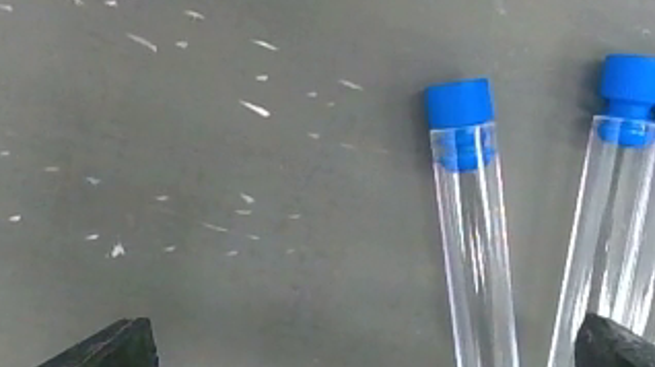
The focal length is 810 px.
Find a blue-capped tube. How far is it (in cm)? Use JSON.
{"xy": [462, 132], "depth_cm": 15.6}
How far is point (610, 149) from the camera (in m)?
0.166
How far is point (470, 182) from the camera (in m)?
0.167
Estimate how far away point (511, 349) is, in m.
0.173
